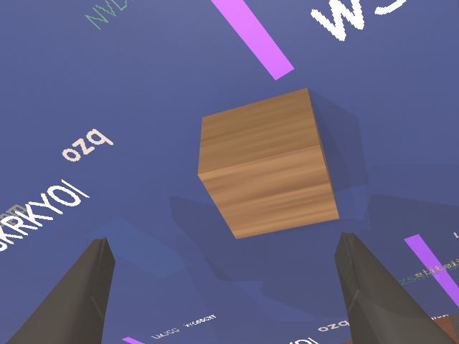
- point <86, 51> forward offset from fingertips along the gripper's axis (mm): 26
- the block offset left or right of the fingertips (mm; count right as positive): 10
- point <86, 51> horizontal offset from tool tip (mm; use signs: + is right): -33
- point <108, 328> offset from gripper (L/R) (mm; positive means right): -63
